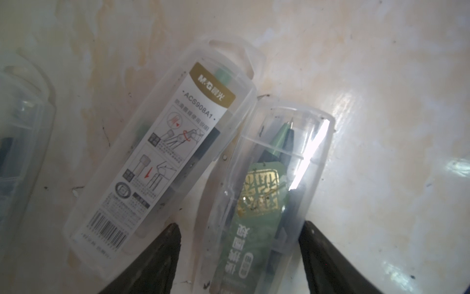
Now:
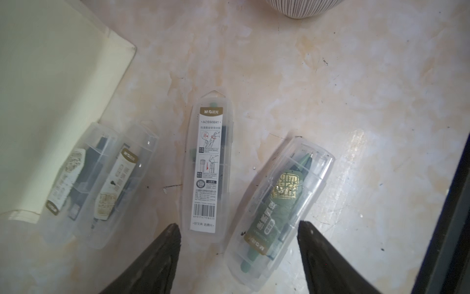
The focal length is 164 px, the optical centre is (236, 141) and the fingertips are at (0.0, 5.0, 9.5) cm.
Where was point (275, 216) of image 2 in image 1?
[250, 246]
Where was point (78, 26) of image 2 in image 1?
out of view
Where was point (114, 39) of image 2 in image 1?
out of view
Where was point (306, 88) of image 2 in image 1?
[326, 9]
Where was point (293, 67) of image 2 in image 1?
out of view
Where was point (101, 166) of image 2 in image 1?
out of view
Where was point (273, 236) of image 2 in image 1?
[255, 276]
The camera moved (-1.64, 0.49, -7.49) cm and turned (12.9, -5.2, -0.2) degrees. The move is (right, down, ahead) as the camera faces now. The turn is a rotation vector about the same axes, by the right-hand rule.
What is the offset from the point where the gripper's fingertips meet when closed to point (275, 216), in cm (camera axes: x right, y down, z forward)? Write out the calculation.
Match in image 1: (250, 246)
Lens distortion: small
With the camera's turn undone = (250, 246) rotated by (-12.9, 5.2, 0.2) degrees = (269, 310)
Parallax in y = 310 - 216 = 94 px
Pixels from centre = 310 - 141 = 169 px
Depth = (focal length * move down - pixels from centre * move ahead) / parallax = (164 * 0.49 - 169 * (-7.49)) / 94 = (80.36 - (-1265.81)) / 94 = 1346.17 / 94 = 14.3 cm
Right of the camera ~ 3.4 cm
Down from the camera ~ 6.2 cm
From the fingertips = (right, down, depth) - fingertips = (3.4, 6.2, 14.3) - (0.0, 5.0, 9.5) = (3.4, 1.2, 4.8) cm
Between the fingers? no
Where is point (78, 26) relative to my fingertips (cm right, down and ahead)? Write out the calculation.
Match in image 1: out of view, so can't triangulate
Depth by eye ~ 16.6 cm
Right of the camera ~ -16.1 cm
Down from the camera ~ -10.9 cm
From the fingertips = (right, down, depth) - fingertips = (-16.1, -10.9, 16.6) - (0.0, 5.0, 9.5) = (-16.1, -15.9, 7.1) cm
Between the fingers? no
